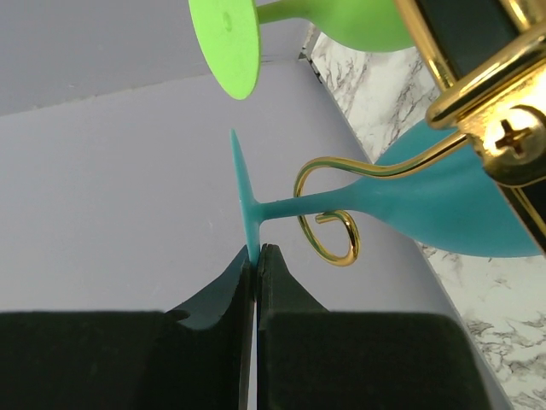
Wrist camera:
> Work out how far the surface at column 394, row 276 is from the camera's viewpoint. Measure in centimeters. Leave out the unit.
49.1
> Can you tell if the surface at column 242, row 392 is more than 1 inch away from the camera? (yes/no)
Yes.
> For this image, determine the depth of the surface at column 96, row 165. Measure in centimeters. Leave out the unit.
44.8
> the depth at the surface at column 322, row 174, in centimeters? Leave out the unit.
53.1
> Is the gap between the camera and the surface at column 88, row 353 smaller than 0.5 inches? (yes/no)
No.
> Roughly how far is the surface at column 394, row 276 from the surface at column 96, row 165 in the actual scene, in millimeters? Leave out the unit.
447
